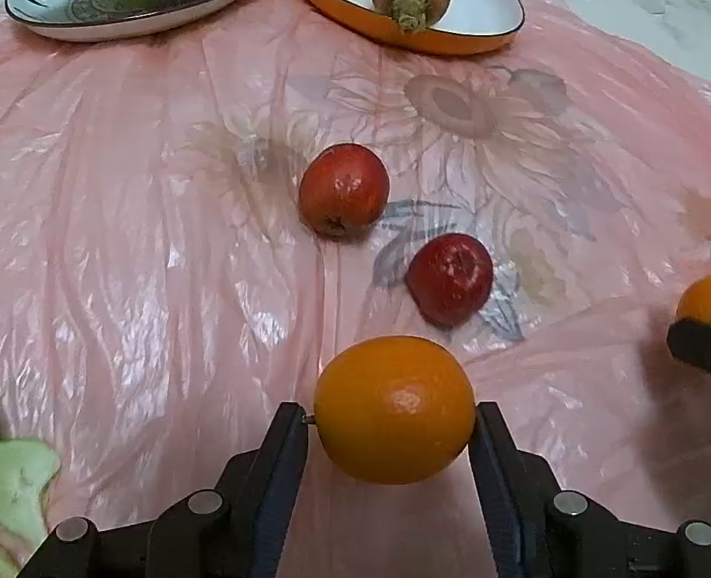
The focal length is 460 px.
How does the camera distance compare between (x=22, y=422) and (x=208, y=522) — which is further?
(x=22, y=422)

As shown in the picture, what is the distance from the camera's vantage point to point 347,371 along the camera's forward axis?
0.107 meters

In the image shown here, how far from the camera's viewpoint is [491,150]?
0.716 ft

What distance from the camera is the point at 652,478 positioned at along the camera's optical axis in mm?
156

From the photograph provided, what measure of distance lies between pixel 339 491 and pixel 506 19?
1.031ft

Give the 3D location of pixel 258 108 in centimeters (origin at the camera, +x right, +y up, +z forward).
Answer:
(-4.5, 8.2, 19.5)

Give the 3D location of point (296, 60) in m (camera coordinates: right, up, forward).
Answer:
(-0.032, 0.119, 0.218)

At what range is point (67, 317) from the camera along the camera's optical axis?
135 mm

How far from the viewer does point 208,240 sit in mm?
162

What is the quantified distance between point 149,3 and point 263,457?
252mm

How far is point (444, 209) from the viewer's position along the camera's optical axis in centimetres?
19.5

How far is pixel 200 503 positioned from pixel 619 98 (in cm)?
35.4

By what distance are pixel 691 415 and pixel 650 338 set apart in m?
0.046

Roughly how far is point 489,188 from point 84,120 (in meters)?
0.192

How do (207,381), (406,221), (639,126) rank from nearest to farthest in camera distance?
(207,381), (406,221), (639,126)

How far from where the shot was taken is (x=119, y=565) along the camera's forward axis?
0.064 meters

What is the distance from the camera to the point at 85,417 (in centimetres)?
12.4

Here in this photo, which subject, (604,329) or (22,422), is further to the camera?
(604,329)

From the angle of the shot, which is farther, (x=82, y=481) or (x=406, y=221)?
(x=406, y=221)

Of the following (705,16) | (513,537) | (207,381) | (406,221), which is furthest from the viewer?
(705,16)

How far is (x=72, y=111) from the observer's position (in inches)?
6.78

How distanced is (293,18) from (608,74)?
0.240 metres

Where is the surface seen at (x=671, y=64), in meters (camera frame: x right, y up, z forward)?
(0.329, 0.241, 0.357)
